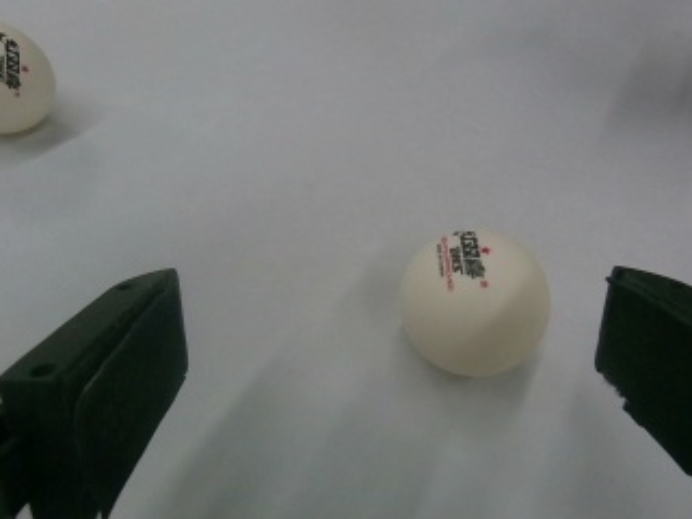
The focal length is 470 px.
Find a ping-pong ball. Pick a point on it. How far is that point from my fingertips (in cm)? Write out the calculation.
Where the fingertips would meet: at (384, 290), depth ≈ 11.4 cm
Ping-pong ball: at (476, 297), depth ≈ 11.2 cm
Forward = object depth − fingertip depth = 11.2 − 11.4 = -0.2 cm
Right of the fingertips ≈ 2.2 cm
Down from the fingertips ≈ 0.1 cm
Straight-line distance = √(forward² + right² + down²) = √((-0.2)² + 2.2² + 0.1²) = 2.2 cm
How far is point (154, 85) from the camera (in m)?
0.216
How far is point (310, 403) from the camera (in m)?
0.128
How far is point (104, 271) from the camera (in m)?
0.148
